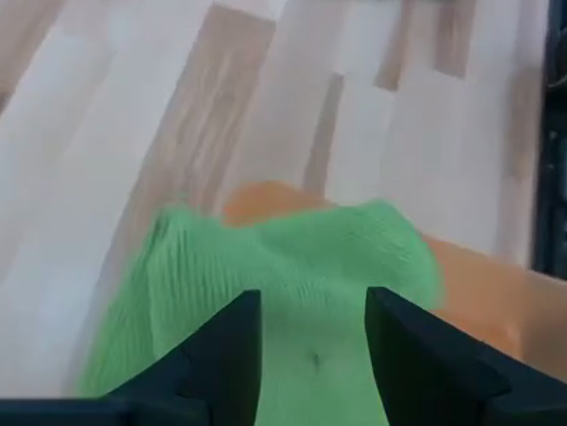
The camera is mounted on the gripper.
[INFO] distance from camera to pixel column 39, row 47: 276 mm
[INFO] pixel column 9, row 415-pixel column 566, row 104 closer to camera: pixel column 9, row 415
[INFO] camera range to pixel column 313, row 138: 280 mm
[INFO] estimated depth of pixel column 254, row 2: 310 mm
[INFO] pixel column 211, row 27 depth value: 299 mm
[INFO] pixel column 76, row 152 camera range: 256 mm
